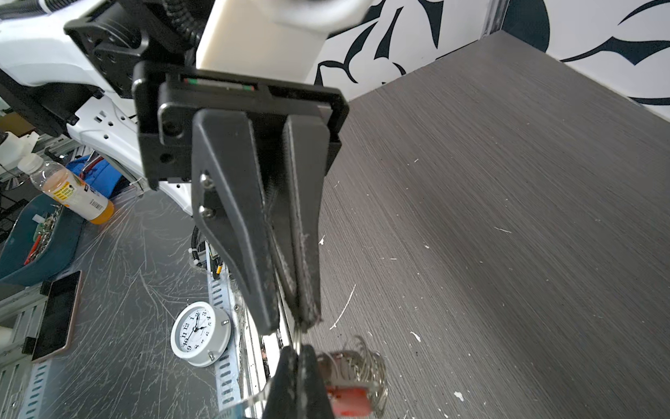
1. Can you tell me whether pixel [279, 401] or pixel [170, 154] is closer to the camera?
Pixel [279, 401] is nearer.
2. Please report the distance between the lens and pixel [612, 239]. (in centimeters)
45.1 cm.
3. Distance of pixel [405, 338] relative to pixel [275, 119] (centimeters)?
38.3 cm
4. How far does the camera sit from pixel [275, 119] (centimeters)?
Estimated at 12.1 cm.
